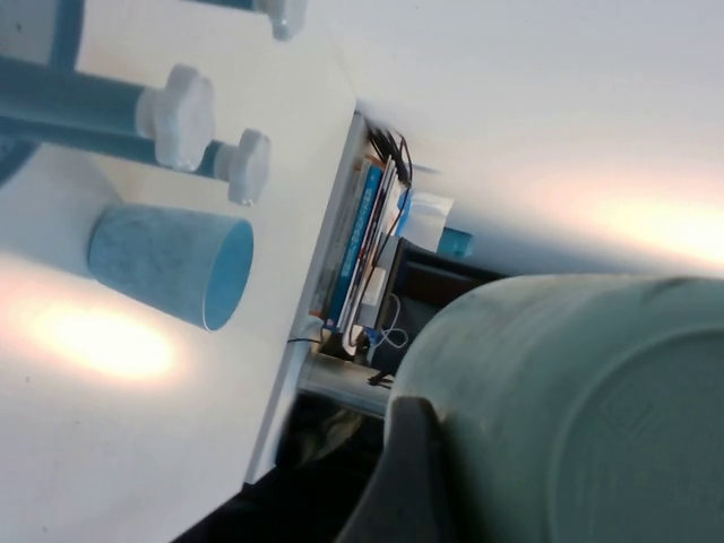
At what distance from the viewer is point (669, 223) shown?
0.661 metres

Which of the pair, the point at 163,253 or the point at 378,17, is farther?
the point at 378,17

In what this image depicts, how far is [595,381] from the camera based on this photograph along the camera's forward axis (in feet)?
0.286

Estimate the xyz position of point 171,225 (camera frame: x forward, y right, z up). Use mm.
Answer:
(310, -84, 25)

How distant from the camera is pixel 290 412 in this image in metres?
0.667

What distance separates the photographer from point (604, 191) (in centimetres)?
63.2

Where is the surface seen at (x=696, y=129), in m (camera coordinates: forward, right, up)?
(0.483, 0.237, 0.106)

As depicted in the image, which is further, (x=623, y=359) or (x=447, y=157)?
(x=447, y=157)

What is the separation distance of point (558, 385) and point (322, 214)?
538mm

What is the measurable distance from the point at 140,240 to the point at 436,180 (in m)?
0.472

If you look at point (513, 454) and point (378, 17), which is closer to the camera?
point (513, 454)

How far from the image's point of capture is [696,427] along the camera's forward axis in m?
0.089

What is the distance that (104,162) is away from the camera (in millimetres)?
307

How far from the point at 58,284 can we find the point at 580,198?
0.509 m

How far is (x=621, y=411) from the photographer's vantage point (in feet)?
0.285

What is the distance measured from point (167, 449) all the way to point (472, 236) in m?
0.512

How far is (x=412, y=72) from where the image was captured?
0.524 metres

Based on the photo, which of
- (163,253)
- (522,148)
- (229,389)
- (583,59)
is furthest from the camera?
(522,148)

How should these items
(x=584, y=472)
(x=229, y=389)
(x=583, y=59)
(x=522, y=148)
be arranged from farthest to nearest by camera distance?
(x=522, y=148)
(x=229, y=389)
(x=583, y=59)
(x=584, y=472)

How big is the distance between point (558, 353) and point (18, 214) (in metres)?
0.238

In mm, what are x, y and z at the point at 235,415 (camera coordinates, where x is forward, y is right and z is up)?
(543, -97, -108)

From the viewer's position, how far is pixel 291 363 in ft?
2.061

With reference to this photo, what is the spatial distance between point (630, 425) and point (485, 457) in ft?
0.061
